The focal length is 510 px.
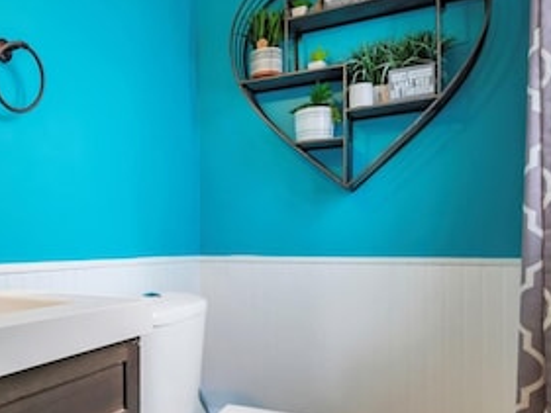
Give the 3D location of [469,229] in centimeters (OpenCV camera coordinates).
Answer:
(58, 9, 188)

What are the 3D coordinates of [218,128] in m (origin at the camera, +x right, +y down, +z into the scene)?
(-0.25, -0.32, 2.15)

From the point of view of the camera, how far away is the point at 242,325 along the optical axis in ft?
6.57

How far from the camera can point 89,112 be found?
144cm

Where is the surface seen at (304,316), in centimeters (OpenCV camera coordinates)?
(9, 41, 195)

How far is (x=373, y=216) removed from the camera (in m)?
1.95

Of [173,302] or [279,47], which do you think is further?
[279,47]

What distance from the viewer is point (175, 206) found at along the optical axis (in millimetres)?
1932

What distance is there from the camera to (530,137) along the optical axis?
154 centimetres

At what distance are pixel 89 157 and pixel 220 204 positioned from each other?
773mm

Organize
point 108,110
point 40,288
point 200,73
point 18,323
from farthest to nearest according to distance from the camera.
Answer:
point 200,73 → point 108,110 → point 40,288 → point 18,323

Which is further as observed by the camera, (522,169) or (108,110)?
(522,169)

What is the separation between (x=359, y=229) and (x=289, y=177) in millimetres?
324

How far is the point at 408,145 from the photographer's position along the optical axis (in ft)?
6.36

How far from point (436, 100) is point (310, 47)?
496 mm

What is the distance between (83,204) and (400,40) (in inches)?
48.2

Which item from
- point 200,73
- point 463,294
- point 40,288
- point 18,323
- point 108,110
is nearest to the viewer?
point 18,323

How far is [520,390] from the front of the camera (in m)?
1.44

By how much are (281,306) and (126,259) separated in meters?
0.67

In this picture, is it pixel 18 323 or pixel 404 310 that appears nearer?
pixel 18 323

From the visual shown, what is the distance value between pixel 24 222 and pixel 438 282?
1.35 metres

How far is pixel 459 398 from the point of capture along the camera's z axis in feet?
5.94

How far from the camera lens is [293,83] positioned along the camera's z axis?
6.73ft
